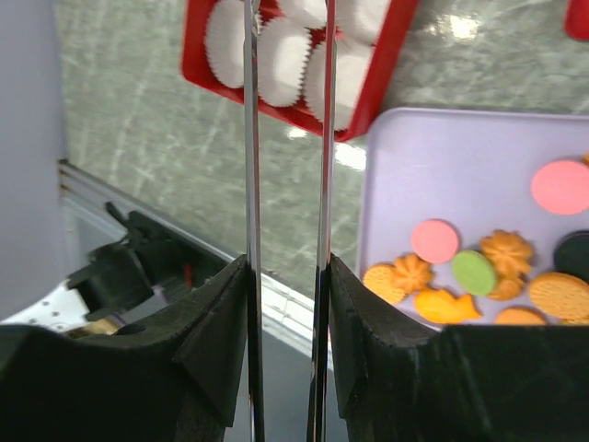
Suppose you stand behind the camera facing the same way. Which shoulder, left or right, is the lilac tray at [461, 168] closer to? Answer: right
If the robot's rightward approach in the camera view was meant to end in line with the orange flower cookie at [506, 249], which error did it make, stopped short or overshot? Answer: stopped short
